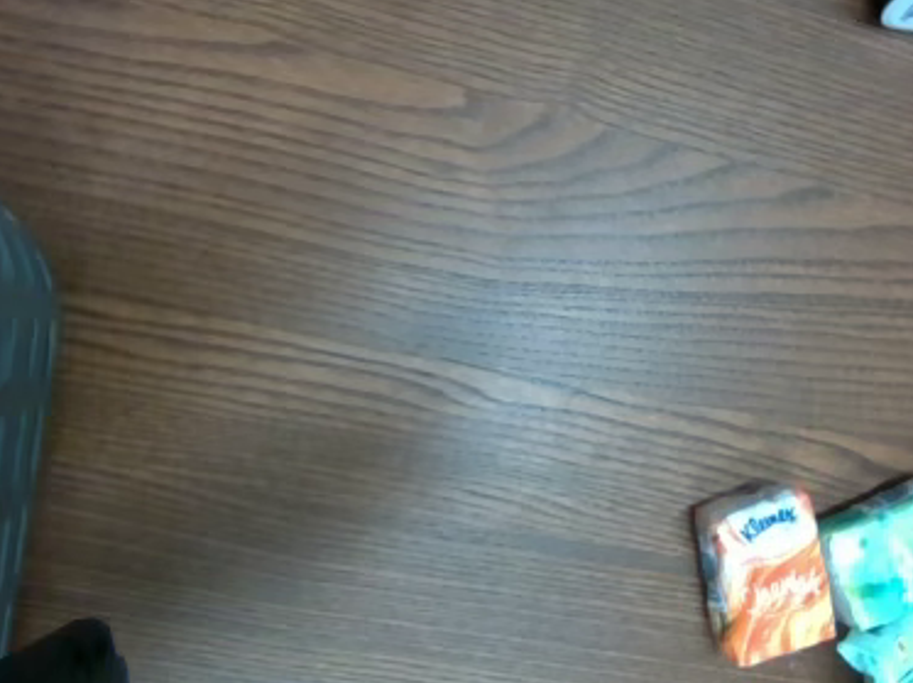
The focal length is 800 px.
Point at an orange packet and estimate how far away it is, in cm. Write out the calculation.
Location: (762, 566)
Opposite edges: (746, 487), (778, 653)
Apparent size = sqrt((778 - 746)^2 + (653 - 487)^2) = 169 px
Real size ≈ 7.8 cm
Distance from the camera = focal length * real size / apparent size = 800 * 7.8 / 169 = 36.9 cm
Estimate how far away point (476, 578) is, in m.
0.367
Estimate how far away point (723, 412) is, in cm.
38.8
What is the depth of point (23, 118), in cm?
32.2
